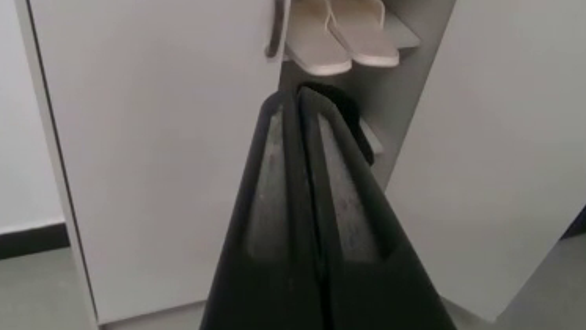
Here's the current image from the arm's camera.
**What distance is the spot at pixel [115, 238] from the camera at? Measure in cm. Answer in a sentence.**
From the viewpoint of this photo, the spot at pixel [115, 238] is 73.2 cm away.

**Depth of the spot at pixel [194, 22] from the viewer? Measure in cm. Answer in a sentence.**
The camera is separated from the spot at pixel [194, 22] by 53.4 cm.

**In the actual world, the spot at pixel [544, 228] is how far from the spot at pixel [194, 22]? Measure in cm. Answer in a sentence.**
Measured point to point, the spot at pixel [544, 228] and the spot at pixel [194, 22] are 62.2 cm apart.

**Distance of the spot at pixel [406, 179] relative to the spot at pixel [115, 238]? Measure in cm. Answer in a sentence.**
The distance of the spot at pixel [115, 238] from the spot at pixel [406, 179] is about 48.8 cm.

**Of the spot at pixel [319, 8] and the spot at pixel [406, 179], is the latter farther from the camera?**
yep

